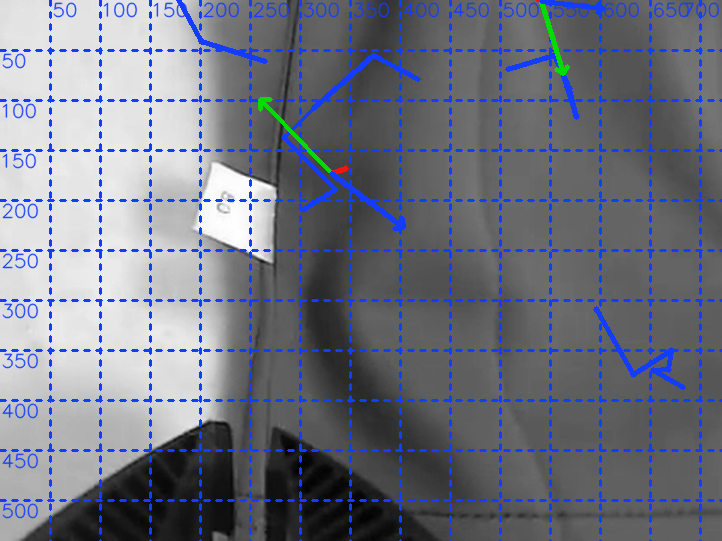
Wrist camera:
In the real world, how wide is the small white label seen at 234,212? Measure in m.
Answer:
0.015 meters.
